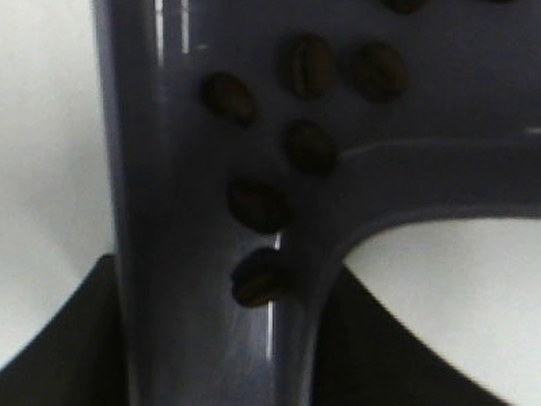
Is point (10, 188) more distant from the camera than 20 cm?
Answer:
no
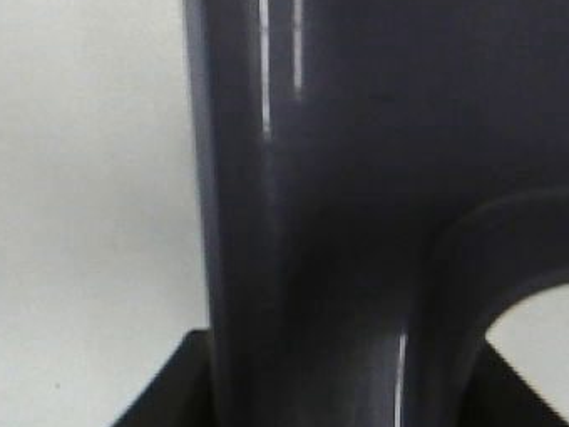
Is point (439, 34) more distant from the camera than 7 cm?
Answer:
yes
